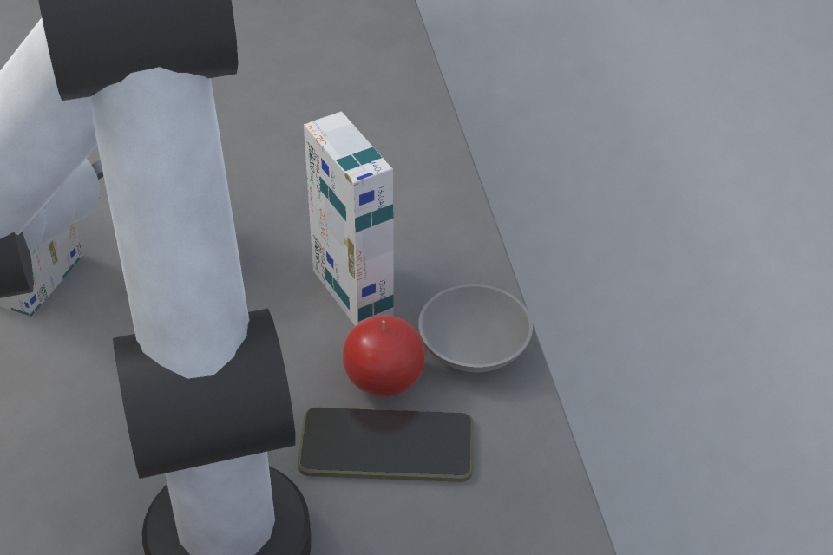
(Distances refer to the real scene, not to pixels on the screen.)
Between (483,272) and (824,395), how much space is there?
0.970 m

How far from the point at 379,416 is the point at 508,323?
15.8cm

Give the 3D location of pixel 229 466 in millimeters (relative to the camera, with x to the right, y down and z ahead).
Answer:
(-128, 129, 877)

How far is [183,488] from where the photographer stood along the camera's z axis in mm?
895

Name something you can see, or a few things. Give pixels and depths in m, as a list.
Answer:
- phone (386, 444): 1.069 m
- box (350, 217): 1.083 m

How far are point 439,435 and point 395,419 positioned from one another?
41 millimetres

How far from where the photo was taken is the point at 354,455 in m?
1.061

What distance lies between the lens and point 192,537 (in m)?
0.938

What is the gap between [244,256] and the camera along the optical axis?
1.243 meters

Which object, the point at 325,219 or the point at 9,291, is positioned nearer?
the point at 9,291

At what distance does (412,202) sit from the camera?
4.271ft

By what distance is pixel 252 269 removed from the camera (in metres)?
1.230

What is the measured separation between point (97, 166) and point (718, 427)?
1.208m

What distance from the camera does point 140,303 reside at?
0.815 meters

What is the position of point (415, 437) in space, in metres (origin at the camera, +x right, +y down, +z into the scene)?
(-0.001, 0.135, 1.075)

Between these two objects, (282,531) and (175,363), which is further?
(282,531)

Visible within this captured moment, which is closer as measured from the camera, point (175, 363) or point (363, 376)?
point (175, 363)

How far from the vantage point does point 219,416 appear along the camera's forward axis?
32.63 inches
